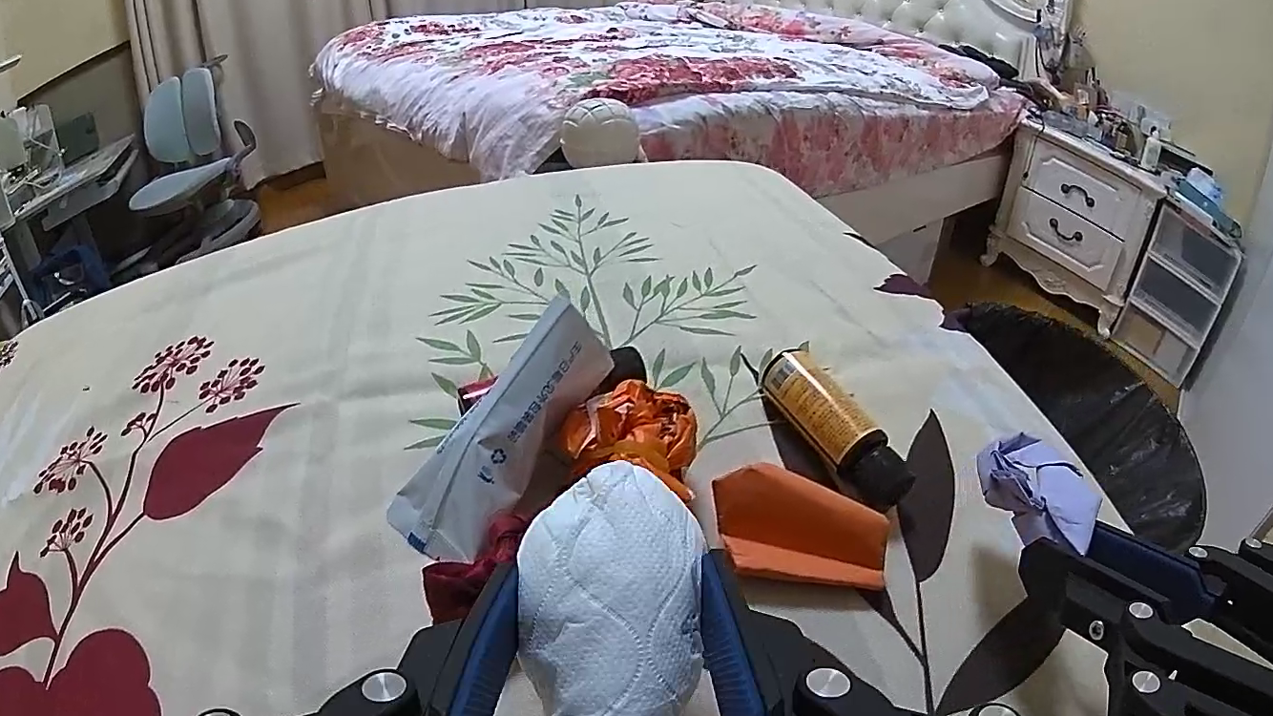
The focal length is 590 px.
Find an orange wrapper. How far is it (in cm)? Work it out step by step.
Position in the image: (636, 423)
Endpoints: (565, 419), (696, 448)
Apparent span = sqrt((696 - 565)**2 + (448 - 419)**2) = 134 px
Real span ~ 4.3 cm
Depth = focal length * real span / apparent span = 590 * 4.3 / 134 = 18.9 cm
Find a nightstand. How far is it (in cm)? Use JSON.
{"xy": [1075, 212], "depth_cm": 129.8}
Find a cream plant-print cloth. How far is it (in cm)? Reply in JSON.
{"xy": [148, 531], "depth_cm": 18.9}
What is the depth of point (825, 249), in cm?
34.3
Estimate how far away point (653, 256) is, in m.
0.329
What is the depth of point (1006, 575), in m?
0.172
